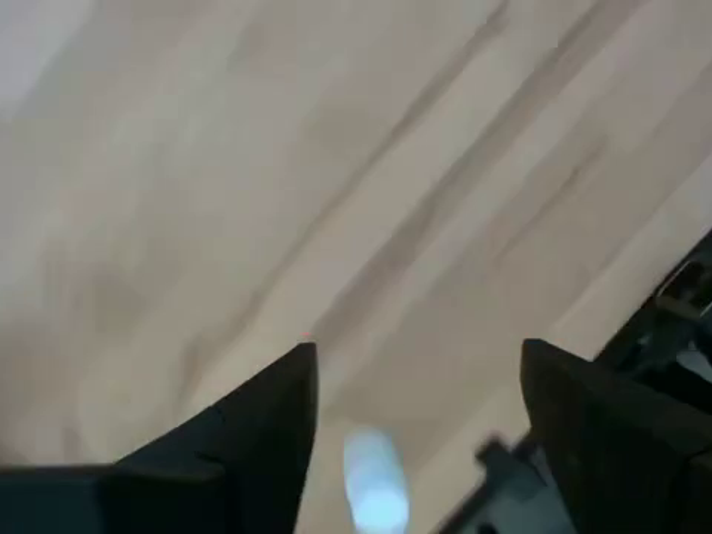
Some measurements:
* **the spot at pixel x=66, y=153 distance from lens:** 12.3 in
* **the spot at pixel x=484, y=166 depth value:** 13.3 in
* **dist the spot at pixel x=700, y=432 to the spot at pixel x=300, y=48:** 12.3 in
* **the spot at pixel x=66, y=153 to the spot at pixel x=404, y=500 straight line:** 12.1 in
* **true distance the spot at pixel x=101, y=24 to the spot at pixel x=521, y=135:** 11.1 in
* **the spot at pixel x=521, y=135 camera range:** 13.2 in
